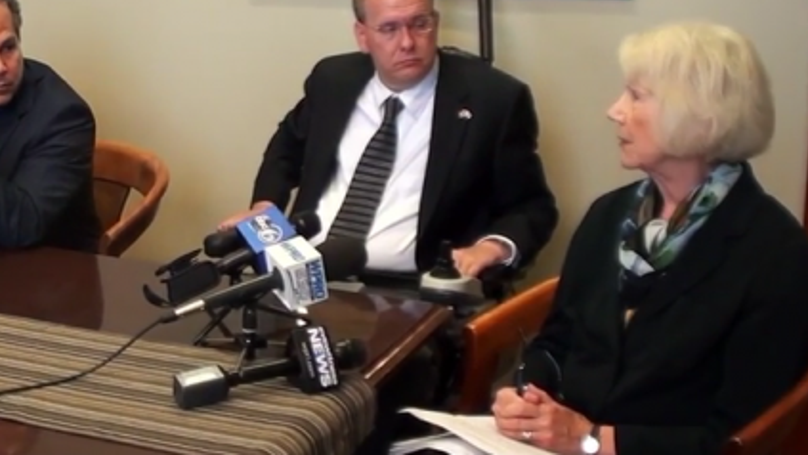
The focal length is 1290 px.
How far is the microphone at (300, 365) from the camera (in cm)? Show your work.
Opposite edges: (174, 377), (366, 351)
Actual span across the view ≈ 24.5 cm
Apparent span = √((366 - 174)² + (377 - 351)²) = 194 px
Distance from the camera = focal length × actual span / apparent span = 1290 × 24.5 / 194 = 162.9 cm
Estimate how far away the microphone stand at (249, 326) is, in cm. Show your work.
Opposite edges: (195, 344), (277, 274)
Actual span across the view ≈ 14.7 cm
Apparent span = √((277 - 195)² + (344 - 274)²) = 108 px
Distance from the camera = focal length × actual span / apparent span = 1290 × 14.7 / 108 = 175.6 cm
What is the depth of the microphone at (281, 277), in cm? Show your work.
Opposite edges: (160, 322), (365, 246)
Actual span across the view ≈ 28.3 cm
Apparent span = √((365 - 160)² + (322 - 246)²) = 219 px
Distance from the camera = focal length × actual span / apparent span = 1290 × 28.3 / 219 = 166.7 cm
